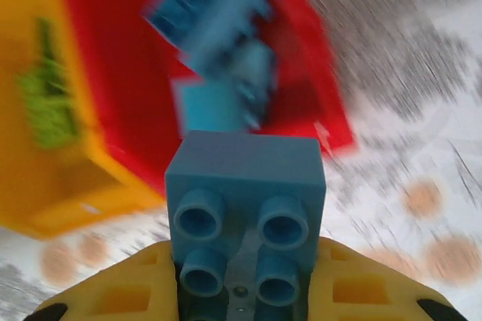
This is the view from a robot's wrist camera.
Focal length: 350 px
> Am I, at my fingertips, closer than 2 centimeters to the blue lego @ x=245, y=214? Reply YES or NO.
NO
